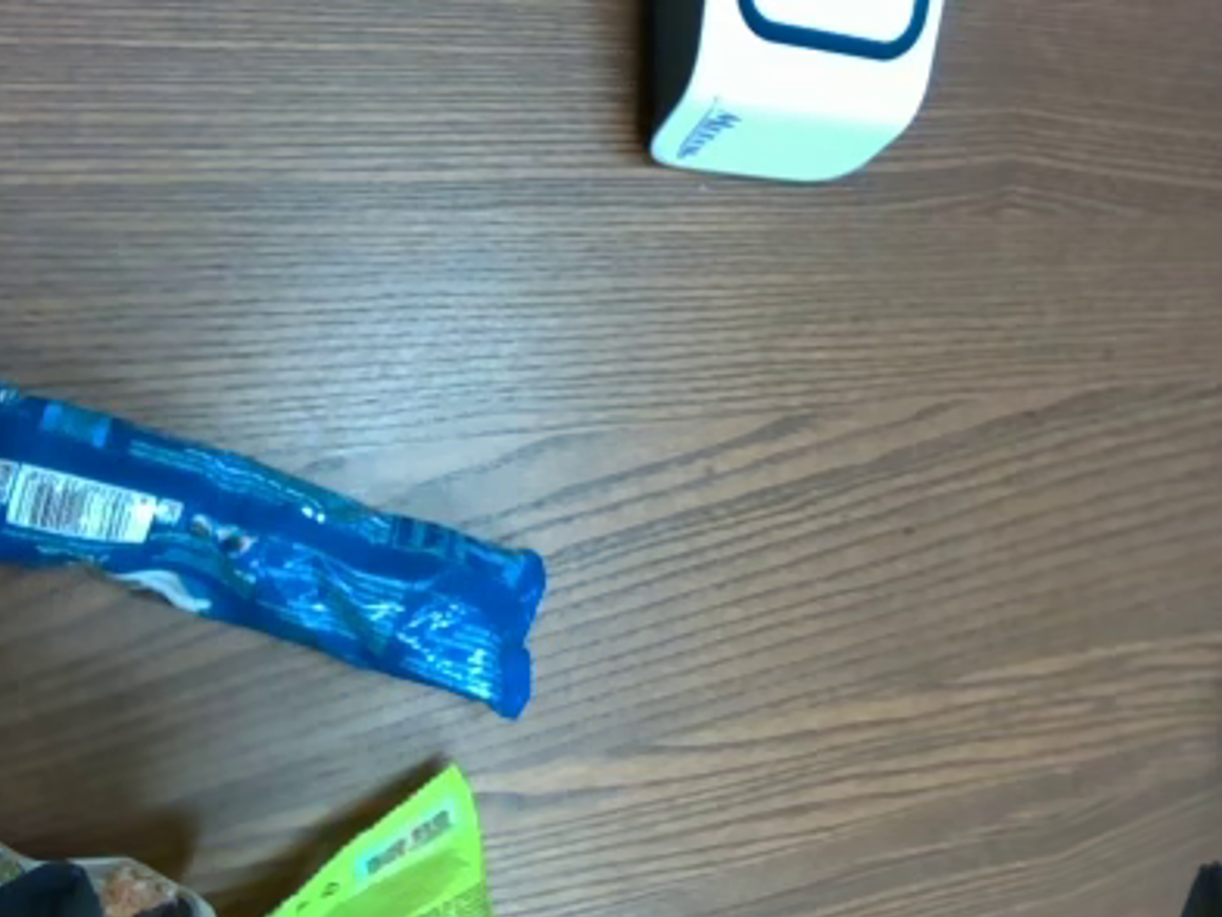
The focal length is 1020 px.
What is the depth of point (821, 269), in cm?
40.9
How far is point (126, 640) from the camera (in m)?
0.324
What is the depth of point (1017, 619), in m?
0.455
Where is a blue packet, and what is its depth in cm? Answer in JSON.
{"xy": [51, 485], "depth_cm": 28.6}
